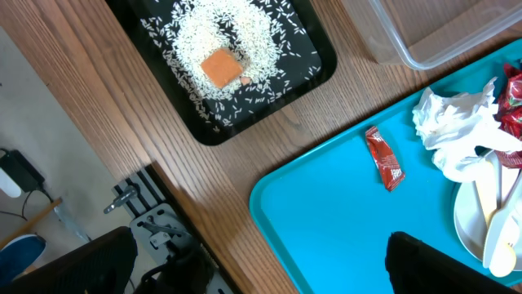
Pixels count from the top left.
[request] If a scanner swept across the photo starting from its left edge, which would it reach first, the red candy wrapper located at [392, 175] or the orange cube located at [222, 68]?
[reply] The orange cube.
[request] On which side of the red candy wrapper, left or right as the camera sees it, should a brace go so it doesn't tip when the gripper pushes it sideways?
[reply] Right.
